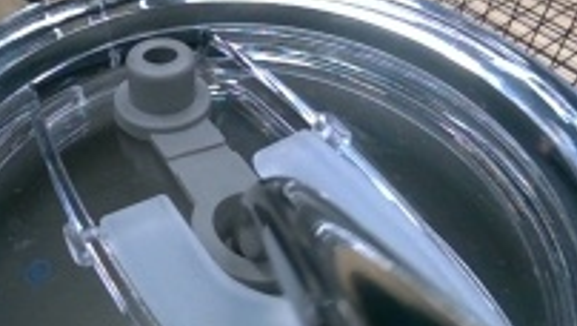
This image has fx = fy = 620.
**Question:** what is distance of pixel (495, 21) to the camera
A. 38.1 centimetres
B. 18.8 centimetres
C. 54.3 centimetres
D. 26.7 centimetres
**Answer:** A.

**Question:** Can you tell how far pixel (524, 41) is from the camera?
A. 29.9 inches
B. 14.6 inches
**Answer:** B.

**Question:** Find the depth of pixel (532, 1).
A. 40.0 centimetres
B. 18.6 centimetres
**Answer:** A.

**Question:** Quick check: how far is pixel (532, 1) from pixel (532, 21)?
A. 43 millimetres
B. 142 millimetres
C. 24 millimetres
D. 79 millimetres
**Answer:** C.

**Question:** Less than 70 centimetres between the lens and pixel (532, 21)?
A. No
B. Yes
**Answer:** B.

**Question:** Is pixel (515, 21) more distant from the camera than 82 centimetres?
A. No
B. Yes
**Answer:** A.

